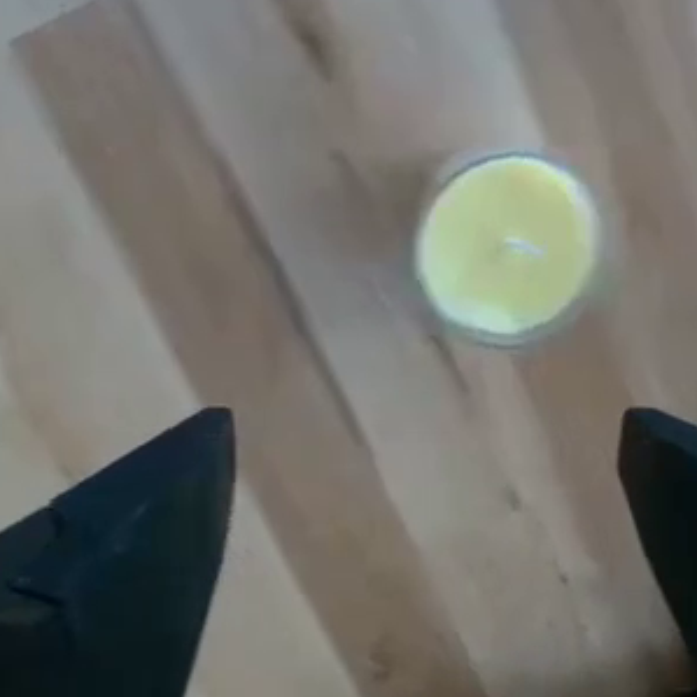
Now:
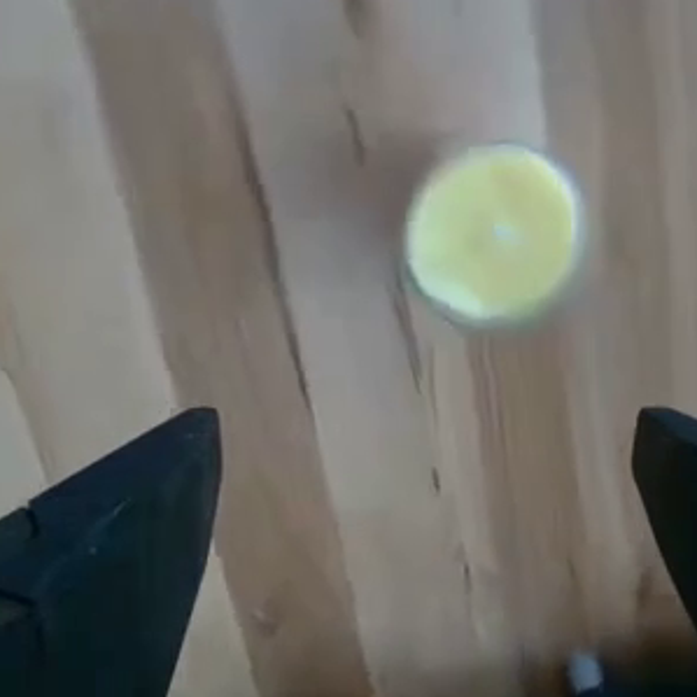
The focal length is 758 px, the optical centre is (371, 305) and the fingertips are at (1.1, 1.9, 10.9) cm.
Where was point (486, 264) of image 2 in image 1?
[505, 279]
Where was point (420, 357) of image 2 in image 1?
[467, 381]
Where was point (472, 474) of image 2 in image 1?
[548, 483]
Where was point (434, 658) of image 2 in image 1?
[552, 673]
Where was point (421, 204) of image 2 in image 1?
[425, 232]
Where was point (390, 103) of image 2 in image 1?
[376, 137]
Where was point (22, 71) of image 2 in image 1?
[17, 193]
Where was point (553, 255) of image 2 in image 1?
[572, 256]
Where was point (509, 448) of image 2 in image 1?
[578, 451]
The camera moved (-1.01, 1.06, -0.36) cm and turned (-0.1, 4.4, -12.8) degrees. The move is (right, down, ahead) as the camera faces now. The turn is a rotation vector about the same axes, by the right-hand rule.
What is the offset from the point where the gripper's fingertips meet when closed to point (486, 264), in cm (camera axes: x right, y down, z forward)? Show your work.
In image 1: (505, 279)
Lens distortion: small
Corrected for the turn = (505, 279) rotated by (0.1, -4.4, 12.8) degrees = (449, 302)
Shift in y = 302 - 264 = 38 px
Pixels from centre = 302 - 305 = -3 px
Depth = (focal length * move down - pixels from centre * move ahead) / shift = (758 * 1.06 - (-3) * (-0.36)) / 38 = (803.48 - 1.08) / 38 = 802.4 / 38 = 21.1 cm
Right of the camera = (x - centre x) * depth / focal length = (486 - 371) * 21.1 / 758 = 3.2 cm
Down from the camera = (y - centre y) * depth / focal length = (264 - 305) * 21.1 / 758 = -1.1 cm
Offset = (right, down, depth) - fingertips = (3.2, -1.1, 21.1) - (1.1, 1.9, 10.9) = (2.1, -3.0, 10.2) cm
Between the fingers? no
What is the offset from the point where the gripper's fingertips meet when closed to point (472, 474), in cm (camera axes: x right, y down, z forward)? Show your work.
In image 1: (548, 483)
Lens distortion: small
Corrected for the turn = (548, 483) rotated by (0.1, -4.4, 12.8) degrees = (445, 507)
Shift in y = 507 - 474 = 33 px
Pixels from centre = 507 - 305 = 202 px
Depth = (focal length * move down - pixels from centre * move ahead) / shift = (758 * 1.06 - 202 * (-0.36)) / 33 = (803.48 - (-72.72)) / 33 = 876.2 / 33 = 26.6 cm
Right of the camera = (x - centre x) * depth / focal length = (472 - 371) * 26.6 / 758 = 3.5 cm
Down from the camera = (y - centre y) * depth / focal length = (474 - 305) * 26.6 / 758 = 5.9 cm
Offset = (right, down, depth) - fingertips = (3.5, 5.9, 26.6) - (1.1, 1.9, 10.9) = (2.4, 4.0, 15.7) cm
Between the fingers? no
